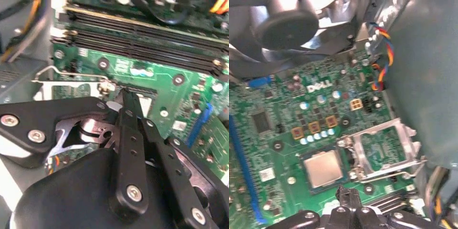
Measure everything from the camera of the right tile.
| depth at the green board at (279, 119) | 19.8 cm |
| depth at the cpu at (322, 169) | 19.2 cm |
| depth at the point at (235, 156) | 17.6 cm |
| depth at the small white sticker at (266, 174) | 19.1 cm |
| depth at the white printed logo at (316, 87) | 20.5 cm |
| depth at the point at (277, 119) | 19.7 cm |
